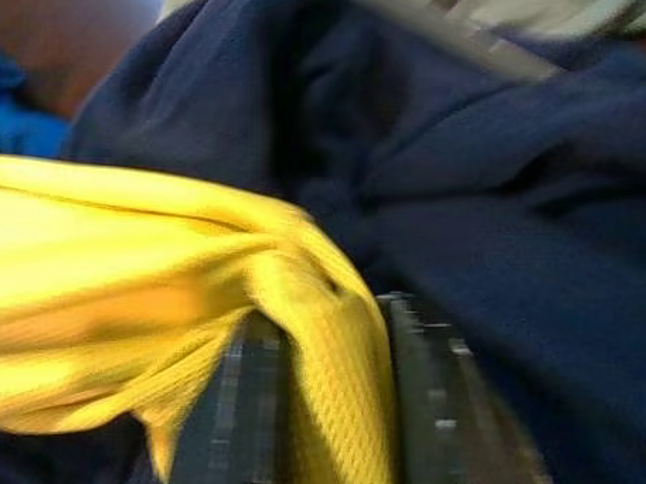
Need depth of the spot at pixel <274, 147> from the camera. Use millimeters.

127 mm

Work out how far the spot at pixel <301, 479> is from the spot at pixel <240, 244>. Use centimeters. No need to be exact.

4 cm

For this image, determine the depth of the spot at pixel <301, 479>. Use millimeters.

76 mm

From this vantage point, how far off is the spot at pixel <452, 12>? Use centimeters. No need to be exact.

19 cm

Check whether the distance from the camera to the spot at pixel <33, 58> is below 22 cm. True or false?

false

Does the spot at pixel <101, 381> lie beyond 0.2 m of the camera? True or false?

false

